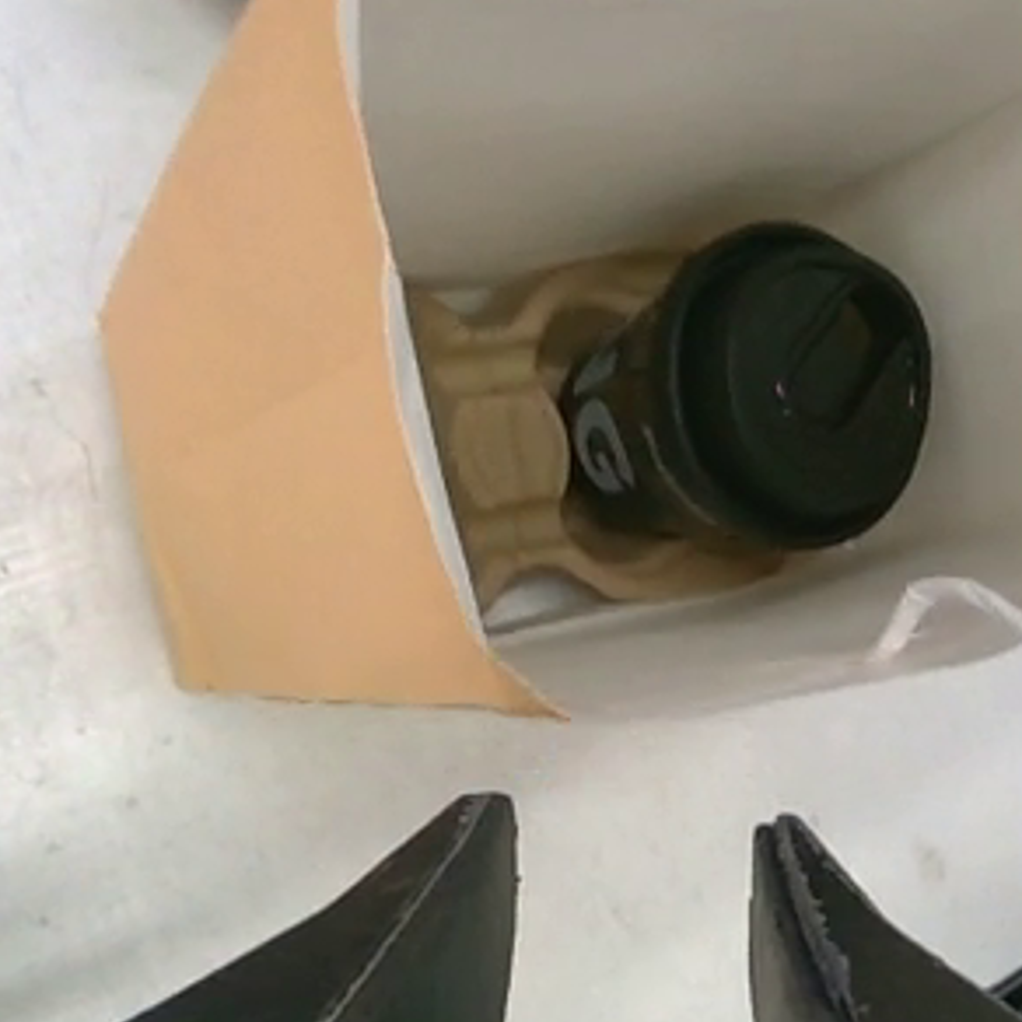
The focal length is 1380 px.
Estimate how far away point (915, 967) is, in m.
0.097
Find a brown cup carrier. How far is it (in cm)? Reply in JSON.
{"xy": [498, 365], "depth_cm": 41.4}
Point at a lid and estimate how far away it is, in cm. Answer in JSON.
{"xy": [803, 348], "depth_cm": 36.4}
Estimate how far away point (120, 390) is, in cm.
36.2
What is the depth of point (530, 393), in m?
0.411
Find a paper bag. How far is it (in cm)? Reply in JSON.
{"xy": [530, 47], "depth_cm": 27.6}
